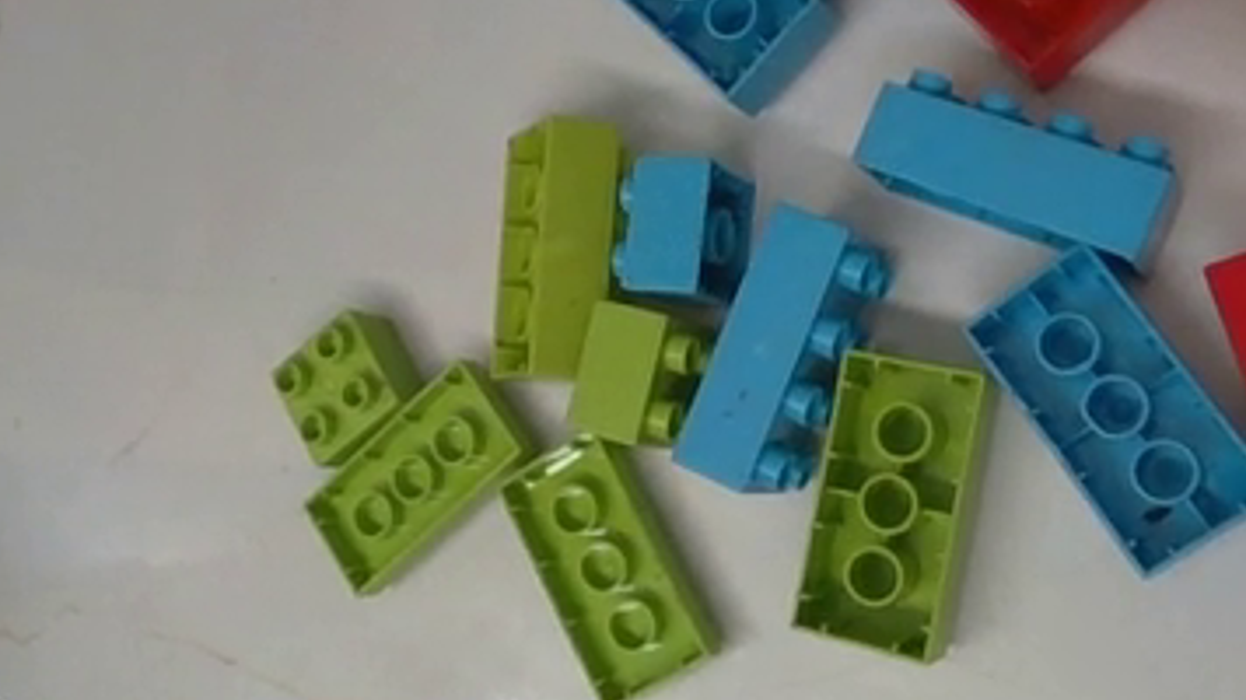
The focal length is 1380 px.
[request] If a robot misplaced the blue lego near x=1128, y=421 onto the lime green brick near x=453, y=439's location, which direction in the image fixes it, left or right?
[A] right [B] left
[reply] A
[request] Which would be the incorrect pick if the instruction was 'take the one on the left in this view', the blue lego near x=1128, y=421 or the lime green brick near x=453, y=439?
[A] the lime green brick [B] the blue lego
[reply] B
